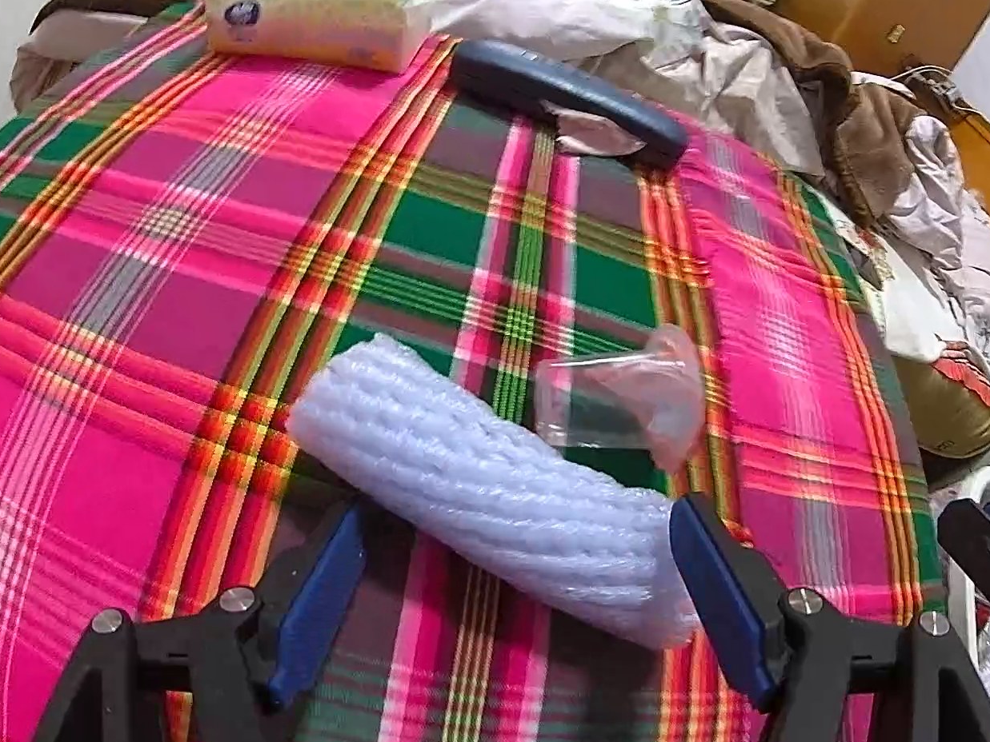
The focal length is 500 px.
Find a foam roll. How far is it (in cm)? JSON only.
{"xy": [559, 528], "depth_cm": 10.5}
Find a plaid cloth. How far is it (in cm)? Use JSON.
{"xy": [114, 305], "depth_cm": 12.1}
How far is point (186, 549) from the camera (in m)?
0.097
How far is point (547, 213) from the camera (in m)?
0.208
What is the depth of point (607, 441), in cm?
13.9
